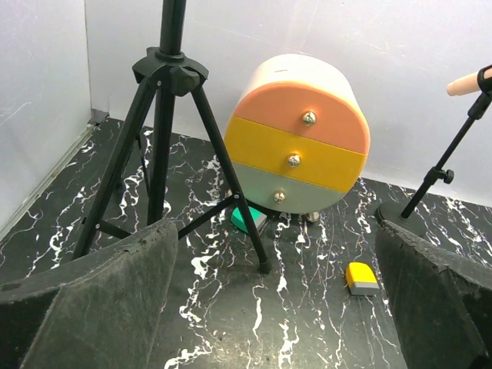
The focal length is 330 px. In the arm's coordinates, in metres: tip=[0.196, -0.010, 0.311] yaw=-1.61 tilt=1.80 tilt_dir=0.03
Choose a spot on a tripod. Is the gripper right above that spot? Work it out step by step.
Tripod: at (162, 154)
Spot straight below the gripper: below the picture
Error right in the picture ~ -0.096 m
Error up in the picture ~ 0.207 m
Picture right, in the arm's axes = (cos(yaw), sin(yaw)) = (cos(-1.61), sin(-1.61)) = (-0.039, -0.999)
Picture up, in the arm's axes = (-sin(yaw), cos(yaw)) = (0.999, -0.039)
Move = error right * picture right + error up * picture up = -0.096 * (-0.039, -0.999) + 0.207 * (0.999, -0.039) = (0.211, 0.088) m
New position = tip + move = (0.196, -0.010) + (0.211, 0.088) = (0.407, 0.078) m
Distance to move = sqrt(0.211**2 + 0.088**2) = 0.229 m
Lined up (within 0.02 m)? 0.229 >= 0.02, so no
